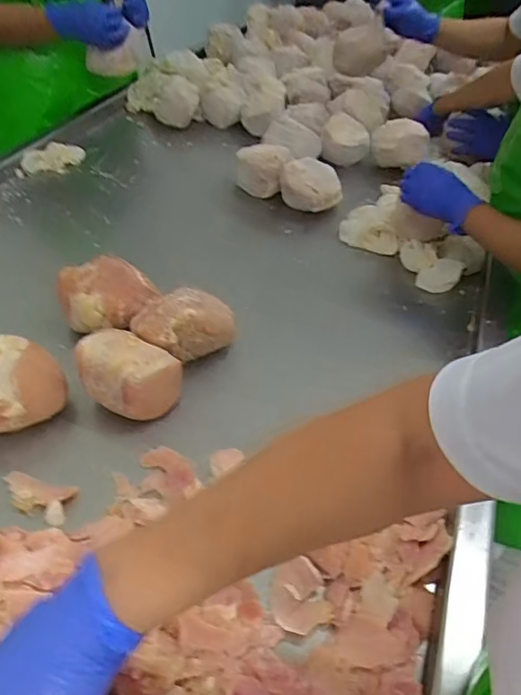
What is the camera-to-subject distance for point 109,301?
0.770 m

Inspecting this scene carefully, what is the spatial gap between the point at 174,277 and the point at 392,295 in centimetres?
43.7

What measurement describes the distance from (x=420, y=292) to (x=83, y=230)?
2.160 feet

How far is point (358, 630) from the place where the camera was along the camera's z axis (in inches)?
19.43

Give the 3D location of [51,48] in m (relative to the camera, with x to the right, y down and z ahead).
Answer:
(-0.520, -0.743, 1.305)

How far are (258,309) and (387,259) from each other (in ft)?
0.847

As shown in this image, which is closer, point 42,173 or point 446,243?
point 446,243

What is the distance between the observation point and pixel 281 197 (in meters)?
1.130

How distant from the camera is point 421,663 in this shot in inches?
18.99

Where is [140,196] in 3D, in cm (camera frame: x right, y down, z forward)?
(-26.6, -33.5, 116.2)

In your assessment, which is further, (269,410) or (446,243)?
(446,243)

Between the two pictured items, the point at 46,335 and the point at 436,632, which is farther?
the point at 46,335

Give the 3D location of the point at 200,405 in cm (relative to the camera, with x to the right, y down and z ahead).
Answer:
(-8.4, 8.2, 74.1)

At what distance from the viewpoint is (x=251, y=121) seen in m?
1.380

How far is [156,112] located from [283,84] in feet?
1.306

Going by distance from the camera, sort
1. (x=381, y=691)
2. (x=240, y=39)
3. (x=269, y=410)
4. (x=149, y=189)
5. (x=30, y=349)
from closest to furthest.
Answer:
(x=381, y=691) < (x=30, y=349) < (x=269, y=410) < (x=149, y=189) < (x=240, y=39)

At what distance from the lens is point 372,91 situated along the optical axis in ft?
4.851

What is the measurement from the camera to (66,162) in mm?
1237

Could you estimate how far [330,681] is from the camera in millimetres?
462

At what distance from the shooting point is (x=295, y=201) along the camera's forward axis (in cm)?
109.3

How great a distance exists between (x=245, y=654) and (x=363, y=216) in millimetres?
773

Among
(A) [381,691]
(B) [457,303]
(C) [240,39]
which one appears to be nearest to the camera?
(A) [381,691]

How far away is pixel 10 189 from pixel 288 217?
0.605 meters
